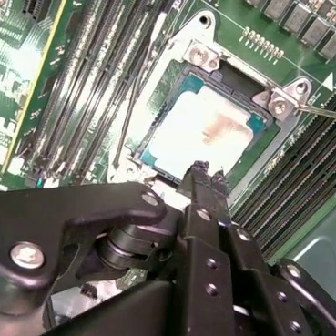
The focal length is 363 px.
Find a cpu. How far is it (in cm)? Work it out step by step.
Position in the image: (195, 137)
Edges: (175, 178), (227, 99)
Apparent span = √((227 - 175)² + (178 - 99)²) = 95 px
Physical span ≈ 4.9 cm
Distance from the camera = focal length × physical span / apparent span = 363 × 4.9 / 95 = 18.7 cm
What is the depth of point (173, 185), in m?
0.204
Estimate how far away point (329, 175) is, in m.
0.197
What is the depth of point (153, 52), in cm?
16.8
